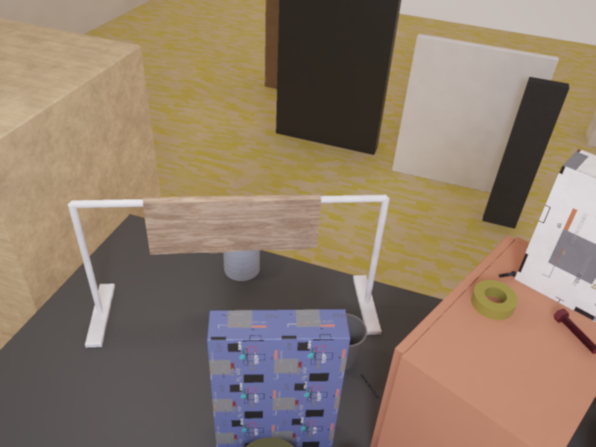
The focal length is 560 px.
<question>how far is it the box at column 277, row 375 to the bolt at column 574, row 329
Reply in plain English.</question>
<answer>Roughly 42.3 cm in a straight line.</answer>
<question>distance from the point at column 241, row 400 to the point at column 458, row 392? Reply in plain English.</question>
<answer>Close to 31.8 cm.</answer>
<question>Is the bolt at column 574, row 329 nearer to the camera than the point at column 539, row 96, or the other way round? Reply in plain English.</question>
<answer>The bolt at column 574, row 329 sits closer.</answer>
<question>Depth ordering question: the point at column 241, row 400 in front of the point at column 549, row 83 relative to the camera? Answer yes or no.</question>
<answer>Yes.</answer>
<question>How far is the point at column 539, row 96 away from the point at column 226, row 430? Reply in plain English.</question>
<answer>About 203.5 cm.</answer>
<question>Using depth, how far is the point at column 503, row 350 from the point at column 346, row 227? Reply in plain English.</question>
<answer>Looks like 195.3 cm.</answer>
